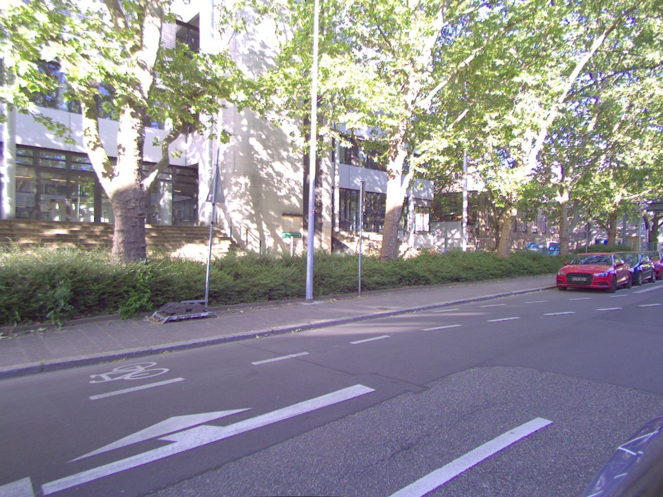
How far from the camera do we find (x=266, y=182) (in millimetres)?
19387

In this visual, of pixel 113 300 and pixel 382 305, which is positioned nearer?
pixel 113 300

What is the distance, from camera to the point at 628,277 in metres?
16.6

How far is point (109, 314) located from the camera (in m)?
7.27

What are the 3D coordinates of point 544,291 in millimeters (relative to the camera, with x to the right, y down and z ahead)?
(7548, 1465, 15269)

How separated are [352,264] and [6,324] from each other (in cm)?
907

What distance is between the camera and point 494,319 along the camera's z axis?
8.95 m

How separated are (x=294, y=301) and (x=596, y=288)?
12292 millimetres

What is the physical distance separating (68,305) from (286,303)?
4.69m

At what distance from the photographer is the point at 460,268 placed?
16.9m

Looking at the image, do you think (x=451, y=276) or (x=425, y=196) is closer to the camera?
(x=451, y=276)

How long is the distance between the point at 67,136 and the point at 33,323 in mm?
5826

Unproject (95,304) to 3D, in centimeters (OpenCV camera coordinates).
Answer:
(-439, 100, 735)

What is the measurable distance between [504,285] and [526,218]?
130ft

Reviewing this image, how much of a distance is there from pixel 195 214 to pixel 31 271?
15925mm

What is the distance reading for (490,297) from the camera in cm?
1336

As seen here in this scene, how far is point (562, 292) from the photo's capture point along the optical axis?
1495 centimetres

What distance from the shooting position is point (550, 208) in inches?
2050

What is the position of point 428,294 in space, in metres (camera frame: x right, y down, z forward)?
(2.91, 1.33, 12.65)

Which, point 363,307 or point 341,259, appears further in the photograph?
point 341,259

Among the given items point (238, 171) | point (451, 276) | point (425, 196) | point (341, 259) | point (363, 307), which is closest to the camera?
point (363, 307)

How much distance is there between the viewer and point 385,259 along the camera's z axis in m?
14.3

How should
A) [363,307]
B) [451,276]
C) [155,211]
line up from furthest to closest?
[155,211] > [451,276] > [363,307]
